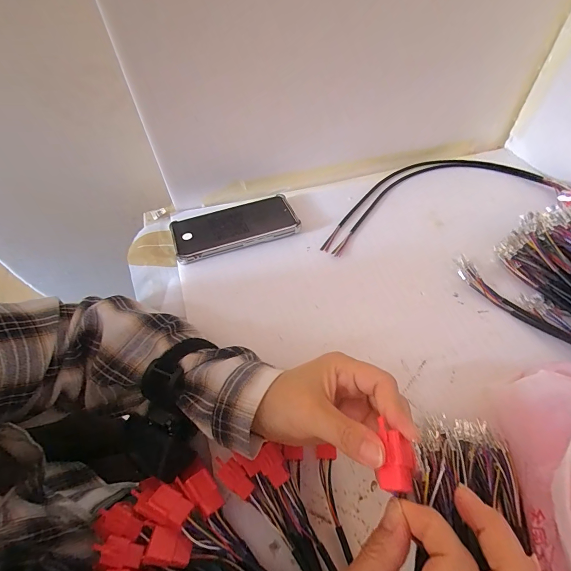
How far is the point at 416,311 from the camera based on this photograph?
0.379 meters

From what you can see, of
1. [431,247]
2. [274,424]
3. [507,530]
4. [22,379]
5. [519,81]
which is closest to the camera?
[507,530]

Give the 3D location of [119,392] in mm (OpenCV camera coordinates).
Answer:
(-141, 91, 285)

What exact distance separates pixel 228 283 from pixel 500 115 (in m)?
0.494

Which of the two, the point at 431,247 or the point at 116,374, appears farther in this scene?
the point at 431,247

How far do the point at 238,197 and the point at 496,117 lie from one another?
16.49 inches

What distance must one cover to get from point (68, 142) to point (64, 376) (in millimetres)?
351

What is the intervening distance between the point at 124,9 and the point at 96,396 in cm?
28.8

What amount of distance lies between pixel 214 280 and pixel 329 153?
25.3cm

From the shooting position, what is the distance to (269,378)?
248 millimetres

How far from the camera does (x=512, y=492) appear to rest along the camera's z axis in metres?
0.253

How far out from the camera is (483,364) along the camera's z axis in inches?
13.30

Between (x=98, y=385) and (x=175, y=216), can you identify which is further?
(x=175, y=216)

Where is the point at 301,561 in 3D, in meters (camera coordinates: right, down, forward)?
(0.012, 0.201, 0.243)

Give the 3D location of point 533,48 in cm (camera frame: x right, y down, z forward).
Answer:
(32.8, -31.5, 44.5)

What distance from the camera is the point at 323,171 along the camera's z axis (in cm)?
50.5

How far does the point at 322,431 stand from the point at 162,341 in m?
0.162

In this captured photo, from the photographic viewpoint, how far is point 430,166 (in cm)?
53.4

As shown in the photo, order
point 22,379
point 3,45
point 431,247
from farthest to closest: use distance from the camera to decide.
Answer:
point 431,247 > point 3,45 > point 22,379

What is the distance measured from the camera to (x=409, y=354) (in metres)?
0.348

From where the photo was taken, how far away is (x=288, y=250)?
0.428 m

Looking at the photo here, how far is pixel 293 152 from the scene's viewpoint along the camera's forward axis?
0.463 meters

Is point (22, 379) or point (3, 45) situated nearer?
point (22, 379)
